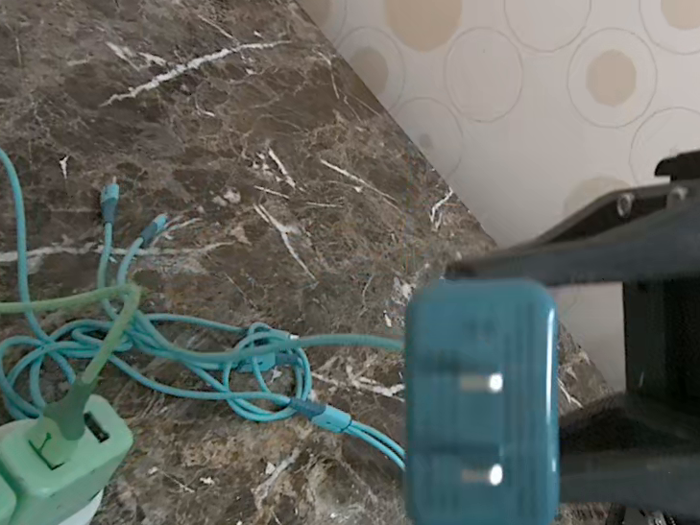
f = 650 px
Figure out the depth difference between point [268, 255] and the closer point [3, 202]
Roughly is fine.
4 inches
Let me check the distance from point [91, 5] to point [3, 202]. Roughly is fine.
9 inches
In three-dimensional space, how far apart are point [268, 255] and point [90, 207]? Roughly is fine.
5 inches
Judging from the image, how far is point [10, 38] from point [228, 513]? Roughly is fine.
13 inches
